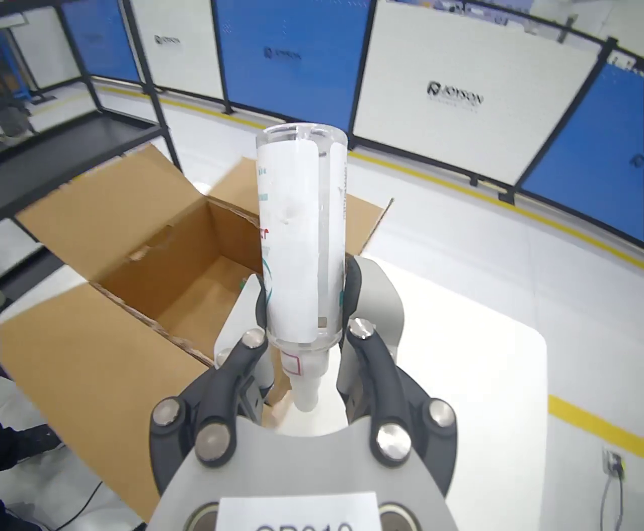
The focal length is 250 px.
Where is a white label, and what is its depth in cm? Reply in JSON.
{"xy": [289, 236], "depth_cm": 9.4}
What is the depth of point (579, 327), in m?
1.273
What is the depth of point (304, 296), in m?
0.100
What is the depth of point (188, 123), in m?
2.420
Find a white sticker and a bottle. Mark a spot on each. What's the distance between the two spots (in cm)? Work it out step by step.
White sticker: at (299, 510), depth ≈ 4.8 cm
Bottle: at (329, 201), depth ≈ 9.4 cm
Gap across the image ≈ 7.4 cm
Depth gap = 9.4 - 4.8 = 4.6 cm
Distance = √(gap across the image² + depth gap²) = √(7.4² + 4.6²) = 8.7 cm
